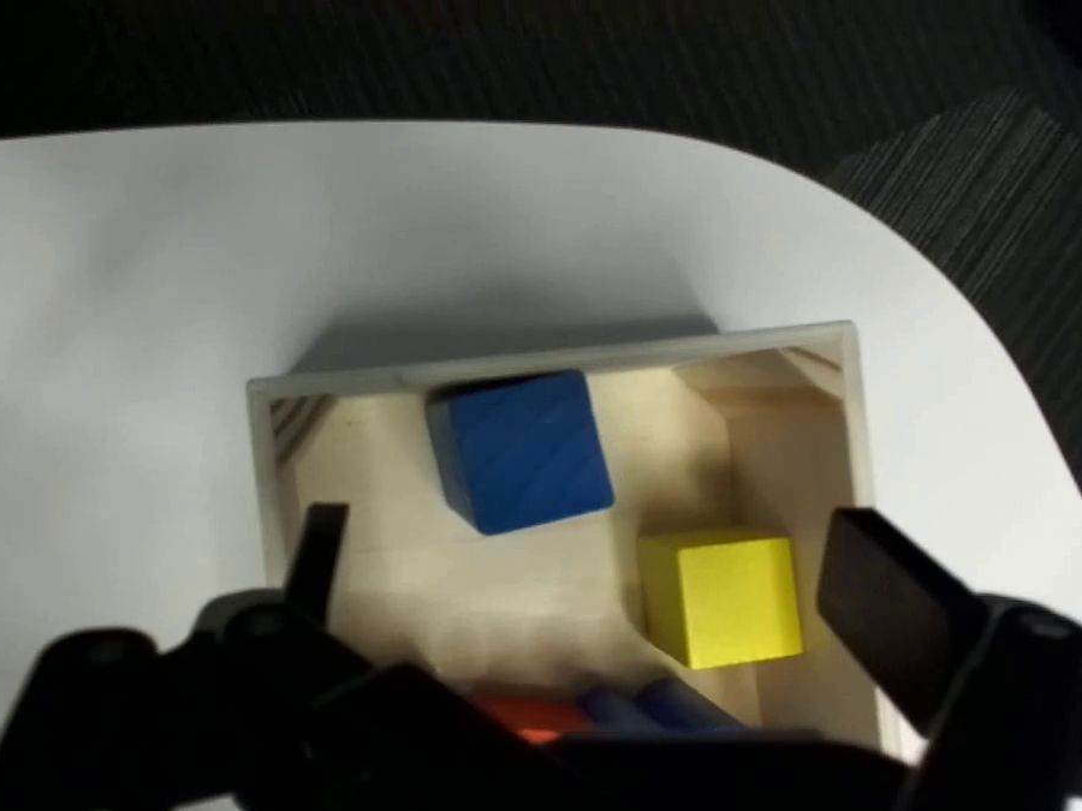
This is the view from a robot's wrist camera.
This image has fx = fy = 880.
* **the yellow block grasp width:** 41 mm
